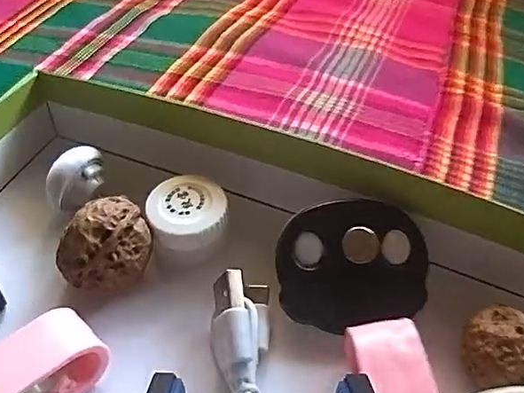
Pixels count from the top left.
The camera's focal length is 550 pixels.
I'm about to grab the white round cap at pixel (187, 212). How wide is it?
about 2.6 cm

